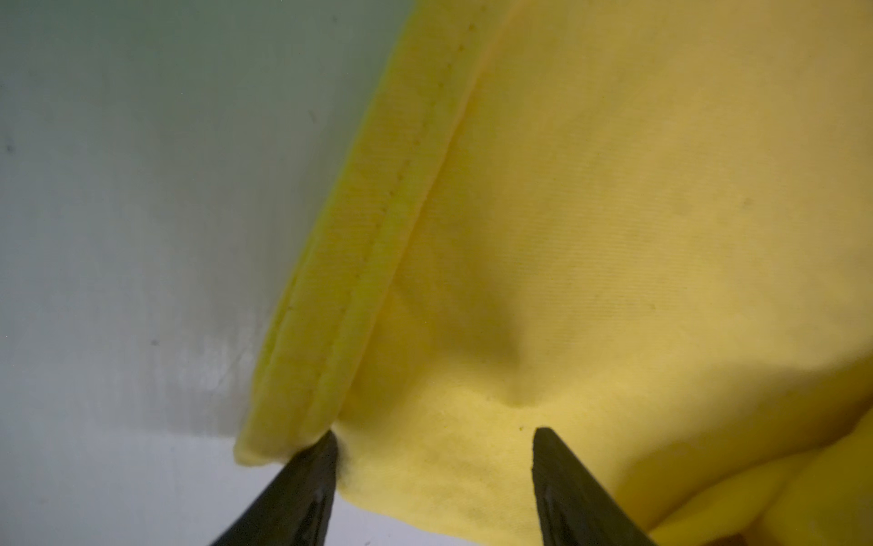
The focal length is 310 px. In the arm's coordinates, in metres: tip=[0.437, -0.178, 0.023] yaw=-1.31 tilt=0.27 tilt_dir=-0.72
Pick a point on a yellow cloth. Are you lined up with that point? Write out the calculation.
Yellow cloth: at (589, 255)
Spot straight below the gripper: (429, 433)
Gap right in the image ~ 0.048 m
Gap up in the image ~ 0.055 m
Image right, in the arm's axes = (cos(yaw), sin(yaw)) = (cos(-1.31), sin(-1.31)) = (0.258, -0.966)
Image up, in the arm's axes = (-sin(yaw), cos(yaw)) = (0.966, 0.258)
Move = gap right * image right + gap up * image up = 0.048 * (0.258, -0.966) + 0.055 * (0.966, 0.258) = (0.066, -0.032) m
Goal = tip + move = (0.437, -0.178) + (0.066, -0.032) = (0.503, -0.210) m
Length of the move = sqrt(0.066**2 + (-0.032)**2) = 0.073 m
Lined up (within 0.02 m)? 0.073 >= 0.02, so no
